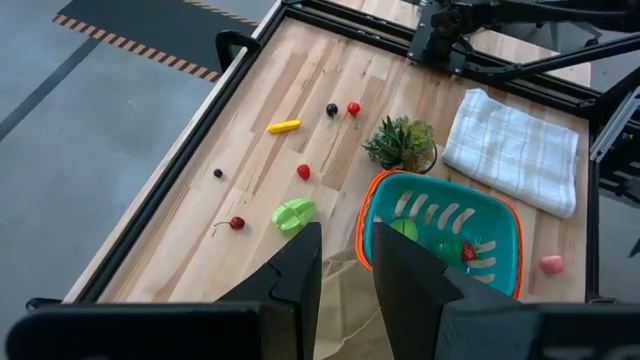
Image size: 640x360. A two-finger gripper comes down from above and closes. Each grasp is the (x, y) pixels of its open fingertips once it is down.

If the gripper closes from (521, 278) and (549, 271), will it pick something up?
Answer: No

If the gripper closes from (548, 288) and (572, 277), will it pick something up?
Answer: No

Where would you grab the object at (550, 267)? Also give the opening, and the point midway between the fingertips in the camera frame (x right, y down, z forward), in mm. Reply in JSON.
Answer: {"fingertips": [[541, 252], [556, 280]], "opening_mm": 51, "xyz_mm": [394, 145, 556]}

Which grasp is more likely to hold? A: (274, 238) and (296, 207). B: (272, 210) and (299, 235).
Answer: B

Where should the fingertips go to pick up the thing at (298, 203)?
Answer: [[286, 199], [301, 236]]

